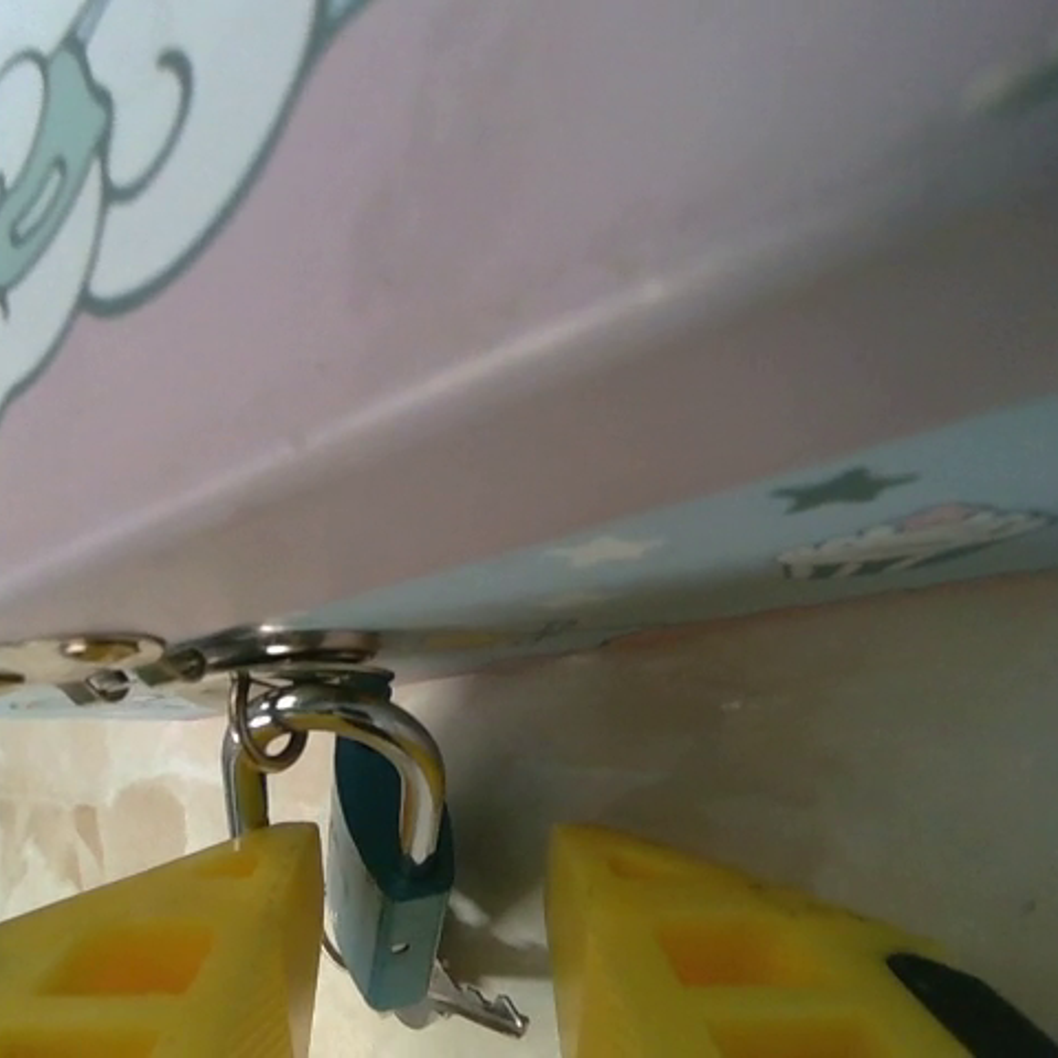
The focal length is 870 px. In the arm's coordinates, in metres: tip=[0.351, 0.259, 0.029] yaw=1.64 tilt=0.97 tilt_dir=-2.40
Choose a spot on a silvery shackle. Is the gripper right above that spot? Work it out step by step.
Silvery shackle: pixel (386, 739)
Where the gripper would land: (436, 866)
Offset right in the picture ≈ 0.008 m, ignoring height (the point only appears left of the landing spot because of the viewpoint)
Offset up in the picture ≈ 0.013 m
Picture right, in the arm's axes = (cos(yaw), sin(yaw)) = (cos(1.64), sin(1.64)) = (-0.069, 0.998)
Picture up, in the arm's axes = (-sin(yaw), cos(yaw)) = (-0.998, -0.069)
Move = offset right × picture right + offset up × picture up = 0.008 × (-0.069, 0.998) + 0.013 × (-0.998, -0.069) = (-0.014, 0.007) m
Goal = tip + move = (0.351, 0.259) + (-0.014, 0.007) = (0.337, 0.266) m
Length of the move = √((-0.014)² + 0.007²) = 0.016 m
Lined up (within 0.02 m)? 0.016 < 0.02, so yes
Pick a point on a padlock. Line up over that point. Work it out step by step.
Padlock: pixel (386, 893)
Where the gripper would land: (436, 866)
Offset right in the picture ≈ -0.002 m
Offset up in the picture ≈ -0.003 m
Picture right, in the arm's axes = (cos(yaw), sin(yaw)) = (cos(1.64), sin(1.64)) = (-0.069, 0.998)
Picture up, in the arm's axes = (-sin(yaw), cos(yaw)) = (-0.998, -0.069)
Move = offset right × picture right + offset up × picture up = -0.002 × (-0.069, 0.998) + (-0.003) × (-0.998, -0.069) = (0.003, -0.002) m
Goal = tip + move = (0.351, 0.259) + (0.003, -0.002) = (0.354, 0.257) m
Length of the move = √(0.003² + (-0.002)²) = 0.004 m
Lined up before moving (within 0.02 m)? 0.004 < 0.02, so yes
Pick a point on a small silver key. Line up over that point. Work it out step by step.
Small silver key: pixel (479, 1010)
Where the gripper would land: (436, 866)
Offset right in the picture ≈ -0.008 m, ignoring height (the point only appears right of the landing spot because of the viewpoint)
Offset up in the picture ≈ -0.019 m
Picture right, in the arm's axes = (cos(yaw), sin(yaw)) = (cos(1.64), sin(1.64)) = (-0.069, 0.998)
Picture up, in the arm's axes = (-sin(yaw), cos(yaw)) = (-0.998, -0.069)
Move = offset right × picture right + offset up × picture up = -0.008 × (-0.069, 0.998) + (-0.019) × (-0.998, -0.069) = (0.020, -0.007) m
Goal = tip + move = (0.351, 0.259) + (0.020, -0.007) = (0.371, 0.252) m
Length of the move = √(0.020² + (-0.007)²) = 0.021 m
Lined up before moving (within 0.02 m)? 0.021 ≥ 0.02, so no
